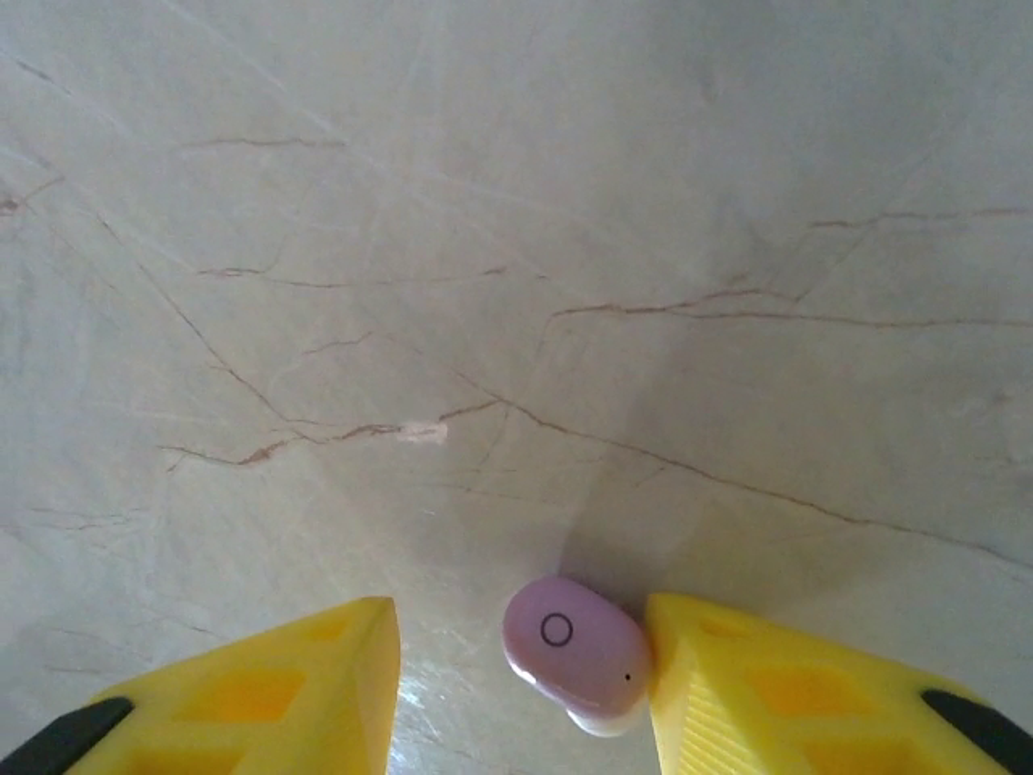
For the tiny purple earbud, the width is 0.6 inches.
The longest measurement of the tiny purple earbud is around 0.9 inches.
